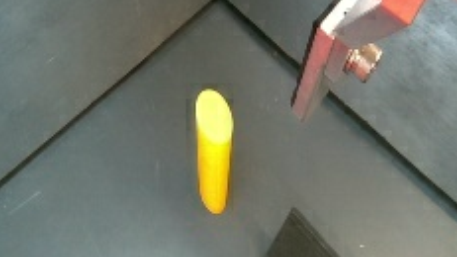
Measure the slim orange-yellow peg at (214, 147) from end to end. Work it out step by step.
True size ≈ 9.8 cm
Edges: (214, 91), (214, 212)
Size in the image = 212 − 91 = 121 px
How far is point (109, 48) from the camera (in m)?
0.338
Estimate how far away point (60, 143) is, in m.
0.316
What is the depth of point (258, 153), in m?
0.313
